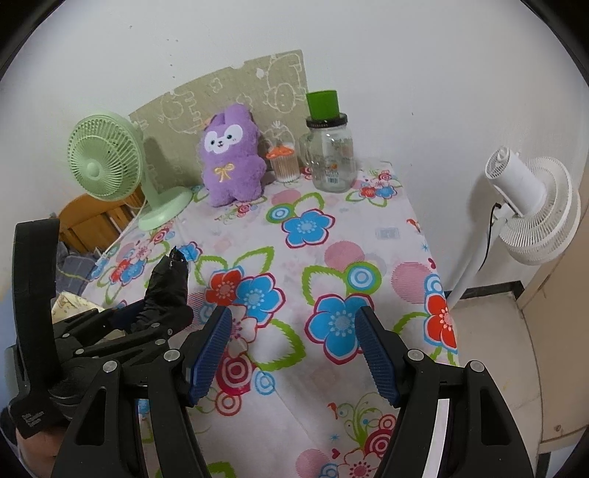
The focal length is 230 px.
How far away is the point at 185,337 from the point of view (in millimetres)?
254

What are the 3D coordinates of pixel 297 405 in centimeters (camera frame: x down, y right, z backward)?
(14.6, 0.5, -18.1)

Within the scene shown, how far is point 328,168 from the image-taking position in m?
0.374

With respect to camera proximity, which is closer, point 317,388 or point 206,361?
point 206,361

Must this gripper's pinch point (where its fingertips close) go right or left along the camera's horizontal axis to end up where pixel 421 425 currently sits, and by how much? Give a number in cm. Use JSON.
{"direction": "right", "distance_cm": 3.5}

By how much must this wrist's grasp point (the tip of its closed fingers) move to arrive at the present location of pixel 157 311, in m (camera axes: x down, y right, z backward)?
(0.013, -0.112, -0.029)

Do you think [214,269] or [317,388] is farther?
[214,269]

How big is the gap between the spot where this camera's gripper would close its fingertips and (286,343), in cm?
11.8

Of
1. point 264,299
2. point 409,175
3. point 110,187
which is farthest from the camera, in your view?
point 409,175

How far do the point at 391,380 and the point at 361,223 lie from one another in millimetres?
296

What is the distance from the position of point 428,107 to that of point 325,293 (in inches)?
18.77

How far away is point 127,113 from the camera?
424mm

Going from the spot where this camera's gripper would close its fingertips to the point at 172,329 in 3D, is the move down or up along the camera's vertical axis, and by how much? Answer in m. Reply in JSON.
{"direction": "down", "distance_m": 0.024}

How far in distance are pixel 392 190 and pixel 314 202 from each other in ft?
0.499

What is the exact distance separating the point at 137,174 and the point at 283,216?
0.323 m

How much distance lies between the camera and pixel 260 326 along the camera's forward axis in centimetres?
25.1

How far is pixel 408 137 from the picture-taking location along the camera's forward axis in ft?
1.428

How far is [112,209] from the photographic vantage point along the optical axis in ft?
2.135

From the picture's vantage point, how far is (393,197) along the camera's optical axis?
371 millimetres

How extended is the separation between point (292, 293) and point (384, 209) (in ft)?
0.694

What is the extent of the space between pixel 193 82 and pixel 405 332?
2.046 feet

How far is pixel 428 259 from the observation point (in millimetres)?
266

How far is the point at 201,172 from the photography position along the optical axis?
572mm

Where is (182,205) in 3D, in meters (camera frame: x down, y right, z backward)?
(-0.115, -0.272, -0.505)

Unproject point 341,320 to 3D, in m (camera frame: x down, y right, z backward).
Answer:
(0.075, 0.054, -0.237)

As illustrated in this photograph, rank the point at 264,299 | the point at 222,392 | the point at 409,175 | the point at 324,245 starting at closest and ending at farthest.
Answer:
the point at 222,392, the point at 264,299, the point at 324,245, the point at 409,175
